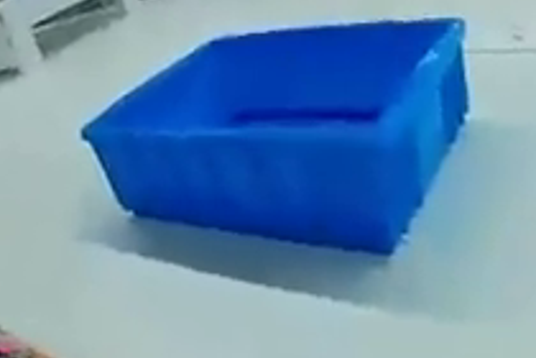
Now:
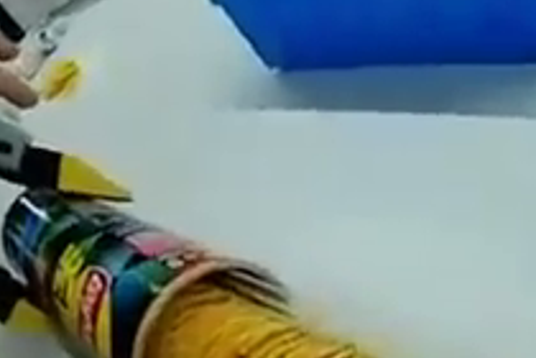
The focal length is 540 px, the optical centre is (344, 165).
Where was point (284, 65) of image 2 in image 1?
[138, 210]
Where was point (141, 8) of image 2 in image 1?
[21, 113]
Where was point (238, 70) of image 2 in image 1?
[98, 202]
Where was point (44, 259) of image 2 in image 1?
out of view
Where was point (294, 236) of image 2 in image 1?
out of view
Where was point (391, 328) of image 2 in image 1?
out of view
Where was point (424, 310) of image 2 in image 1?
out of view
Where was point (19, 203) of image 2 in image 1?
out of view
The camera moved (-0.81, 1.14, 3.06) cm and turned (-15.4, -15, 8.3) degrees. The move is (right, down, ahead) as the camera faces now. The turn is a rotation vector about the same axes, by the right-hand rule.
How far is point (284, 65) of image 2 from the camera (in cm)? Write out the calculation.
Match in image 1: (138, 210)
Lens distortion: too large to triangulate
Depth ≈ 35.9 cm
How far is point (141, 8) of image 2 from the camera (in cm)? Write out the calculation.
Match in image 1: (21, 113)
Lens distortion: too large to triangulate
Depth ≈ 75.4 cm
